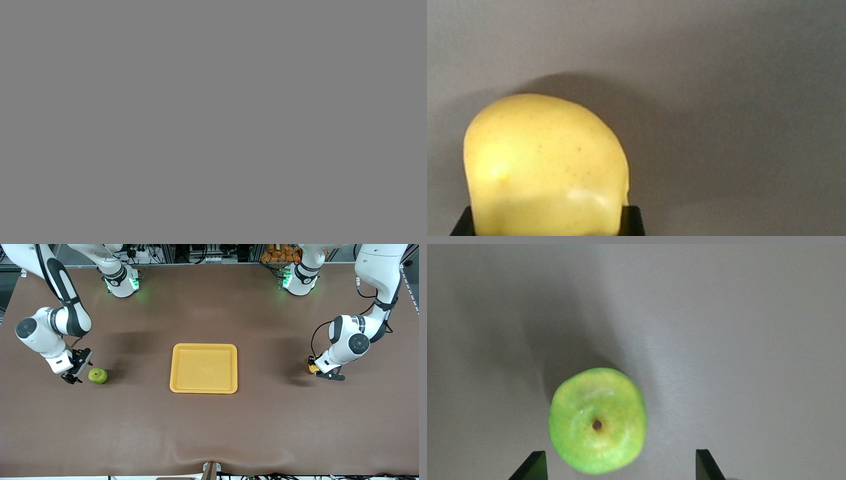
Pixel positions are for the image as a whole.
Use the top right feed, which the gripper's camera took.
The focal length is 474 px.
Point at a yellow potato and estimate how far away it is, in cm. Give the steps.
Location: (543, 191)
Edges: (473, 226), (620, 226)
Apparent size = 620 - 473 = 147 px
True size ~ 4.6 cm
Distance = focal length * true size / apparent size = 474 * 4.6 / 147 = 14.8 cm
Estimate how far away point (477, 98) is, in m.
0.178
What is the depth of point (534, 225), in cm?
14.3
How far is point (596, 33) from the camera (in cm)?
16.9
